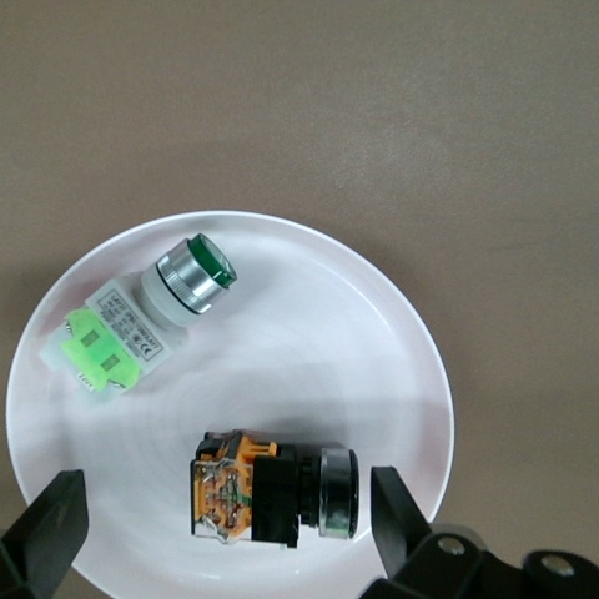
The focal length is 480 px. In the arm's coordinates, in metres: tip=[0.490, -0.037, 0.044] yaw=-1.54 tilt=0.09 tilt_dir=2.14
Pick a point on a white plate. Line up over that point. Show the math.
White plate: pixel (313, 350)
Spot straight below the gripper: (243, 417)
Gap right in the picture ≈ 0.031 m
Gap up in the picture ≈ 0.031 m
Picture right, in the arm's axes = (cos(yaw), sin(yaw)) = (cos(-1.54), sin(-1.54)) = (0.031, -1.000)
Picture up, in the arm's axes = (-sin(yaw), cos(yaw)) = (1.000, 0.031)
Move = gap right · picture right + gap up · picture up = 0.031 · (0.031, -1.000) + 0.031 · (1.000, 0.031) = (0.032, -0.030) m
New position = tip + move = (0.490, -0.037) + (0.032, -0.030) = (0.522, -0.067) m
Length of the move = √(0.032² + (-0.030)²) = 0.044 m
Lined up to begin with (within 0.02 m)? 0.044 ≥ 0.02, so no
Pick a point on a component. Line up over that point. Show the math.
Component: pixel (255, 483)
Spot straight below the gripper: (243, 417)
Gap right in the picture ≈ 0.007 m
Gap up in the picture ≈ -0.017 m
Picture right, in the arm's axes = (cos(yaw), sin(yaw)) = (cos(-1.54), sin(-1.54)) = (0.031, -1.000)
Picture up, in the arm's axes = (-sin(yaw), cos(yaw)) = (1.000, 0.031)
Move = gap right · picture right + gap up · picture up = 0.007 · (0.031, -1.000) + (-0.017) · (1.000, 0.031) = (-0.017, -0.008) m
New position = tip + move = (0.490, -0.037) + (-0.017, -0.008) = (0.473, -0.045) m
Length of the move = √((-0.017)² + (-0.008)²) = 0.019 m
Lined up to begin with (within 0.02 m)? 0.019 < 0.02, so yes
